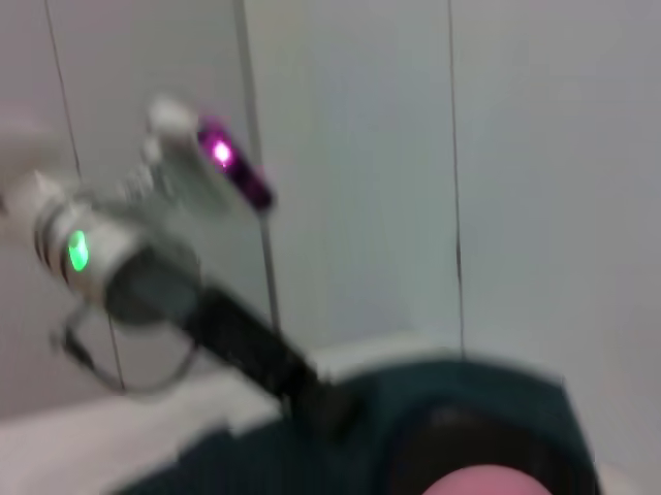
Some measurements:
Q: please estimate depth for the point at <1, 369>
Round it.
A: About 108 centimetres
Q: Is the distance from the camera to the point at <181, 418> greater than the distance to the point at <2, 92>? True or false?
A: False
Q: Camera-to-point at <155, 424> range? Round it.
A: About 67 centimetres
